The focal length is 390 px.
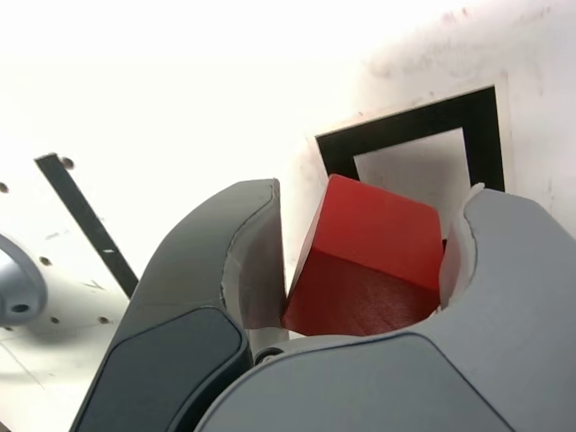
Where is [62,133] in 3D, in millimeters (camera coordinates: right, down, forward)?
(-149, -54, 253)

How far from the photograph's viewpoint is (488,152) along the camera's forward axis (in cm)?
21.9

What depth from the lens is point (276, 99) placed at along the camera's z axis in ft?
0.73

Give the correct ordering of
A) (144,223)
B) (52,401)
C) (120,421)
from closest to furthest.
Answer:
(120,421), (144,223), (52,401)

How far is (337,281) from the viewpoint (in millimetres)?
113

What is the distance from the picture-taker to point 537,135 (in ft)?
0.69

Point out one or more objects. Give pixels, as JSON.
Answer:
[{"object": "red cube", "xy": [368, 258]}]

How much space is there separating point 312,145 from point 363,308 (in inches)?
5.37

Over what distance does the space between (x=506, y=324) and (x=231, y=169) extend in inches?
8.02

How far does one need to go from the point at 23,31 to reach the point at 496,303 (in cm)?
27.5

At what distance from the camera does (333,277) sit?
4.45 inches

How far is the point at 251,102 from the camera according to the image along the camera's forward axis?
0.23 metres

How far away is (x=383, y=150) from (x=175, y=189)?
0.449 ft

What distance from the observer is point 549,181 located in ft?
0.73

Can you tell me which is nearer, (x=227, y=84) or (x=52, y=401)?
(x=227, y=84)

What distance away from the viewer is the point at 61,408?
1.398 feet

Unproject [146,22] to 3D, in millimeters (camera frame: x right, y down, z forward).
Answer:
(-77, -106, 211)

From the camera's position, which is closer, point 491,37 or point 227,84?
point 491,37
